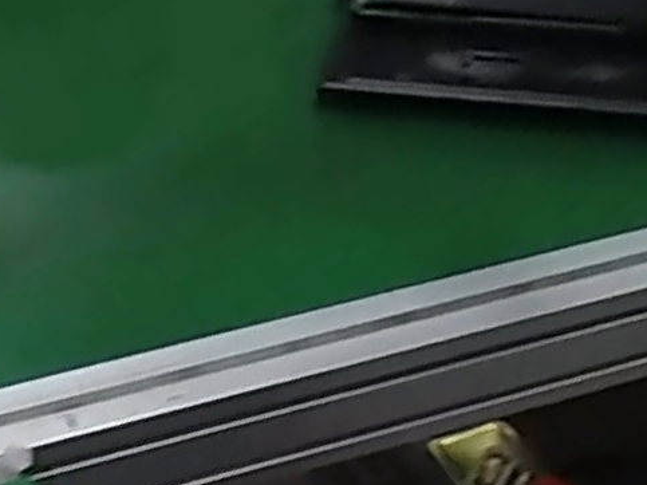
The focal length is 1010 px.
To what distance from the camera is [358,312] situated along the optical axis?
0.534 metres

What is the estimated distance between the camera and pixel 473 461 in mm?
1146

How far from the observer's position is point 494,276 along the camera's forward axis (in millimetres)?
547

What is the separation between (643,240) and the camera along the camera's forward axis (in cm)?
56.7

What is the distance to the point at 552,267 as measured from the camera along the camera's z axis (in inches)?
21.74

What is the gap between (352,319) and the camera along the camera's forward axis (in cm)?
53.1

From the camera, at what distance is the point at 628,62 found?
659 mm

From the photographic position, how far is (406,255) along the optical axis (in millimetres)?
698
